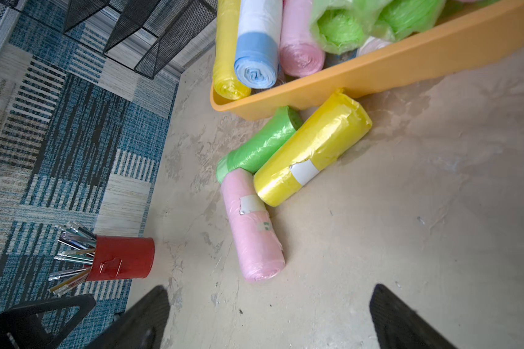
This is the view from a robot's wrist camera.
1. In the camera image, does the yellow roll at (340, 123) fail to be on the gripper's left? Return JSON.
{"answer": "yes"}
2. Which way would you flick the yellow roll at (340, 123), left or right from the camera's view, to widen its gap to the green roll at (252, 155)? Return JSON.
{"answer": "right"}
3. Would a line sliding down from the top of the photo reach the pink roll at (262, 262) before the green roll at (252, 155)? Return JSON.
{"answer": "no"}
